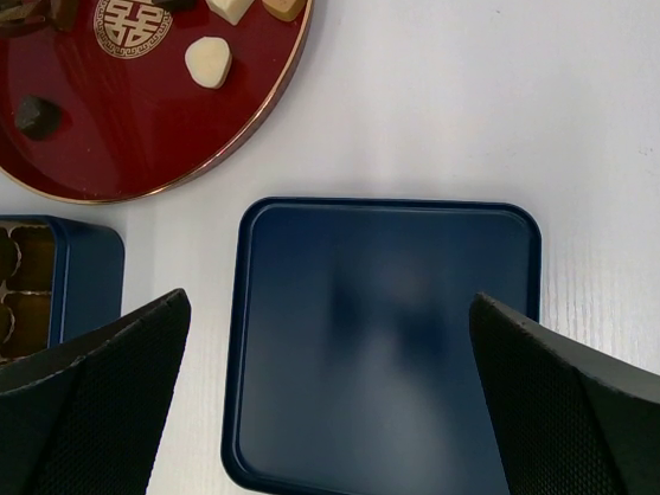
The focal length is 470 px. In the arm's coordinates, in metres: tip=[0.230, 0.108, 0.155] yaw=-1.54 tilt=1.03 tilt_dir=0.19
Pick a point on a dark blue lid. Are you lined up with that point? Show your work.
Dark blue lid: at (356, 409)
Spot straight below the gripper: (391, 307)
Gap right in the picture ≈ -0.023 m
Gap up in the picture ≈ -0.062 m
Picture right, in the arm's axes = (cos(yaw), sin(yaw)) = (cos(-1.54), sin(-1.54)) = (0.031, -1.000)
Picture up, in the arm's axes = (-sin(yaw), cos(yaw)) = (1.000, 0.031)
Move = gap right × picture right + gap up × picture up = -0.023 × (0.031, -1.000) + (-0.062) × (1.000, 0.031) = (-0.063, 0.021) m
Target = tip + move = (0.230, 0.108) + (-0.063, 0.021) = (0.167, 0.129) m
Distance to move = √((-0.063)² + 0.021²) = 0.066 m
Lined up (within 0.02 m)? 0.066 ≥ 0.02, so no
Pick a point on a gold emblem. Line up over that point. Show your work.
Gold emblem: at (129, 26)
Spot straight below the gripper: (391, 307)
Gap right in the picture ≈ -0.194 m
Gap up in the picture ≈ 0.210 m
Picture right, in the arm's axes = (cos(yaw), sin(yaw)) = (cos(-1.54), sin(-1.54)) = (0.031, -1.000)
Picture up, in the arm's axes = (-sin(yaw), cos(yaw)) = (1.000, 0.031)
Move = gap right × picture right + gap up × picture up = -0.194 × (0.031, -1.000) + 0.210 × (1.000, 0.031) = (0.204, 0.201) m
Target = tip + move = (0.230, 0.108) + (0.204, 0.201) = (0.434, 0.309) m
Distance to move = √(0.204² + 0.201²) = 0.286 m
Lined up already (within 0.02 m)? 0.286 ≥ 0.02, so no
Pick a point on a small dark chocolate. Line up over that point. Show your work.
Small dark chocolate: at (38, 117)
Spot straight below the gripper: (391, 307)
Gap right in the picture ≈ -0.259 m
Gap up in the picture ≈ 0.140 m
Picture right, in the arm's axes = (cos(yaw), sin(yaw)) = (cos(-1.54), sin(-1.54)) = (0.031, -1.000)
Picture up, in the arm's axes = (-sin(yaw), cos(yaw)) = (1.000, 0.031)
Move = gap right × picture right + gap up × picture up = -0.259 × (0.031, -1.000) + 0.140 × (1.000, 0.031) = (0.132, 0.263) m
Target = tip + move = (0.230, 0.108) + (0.132, 0.263) = (0.362, 0.371) m
Distance to move = √(0.132² + 0.263²) = 0.294 m
Lined up already (within 0.02 m)? 0.294 ≥ 0.02, so no
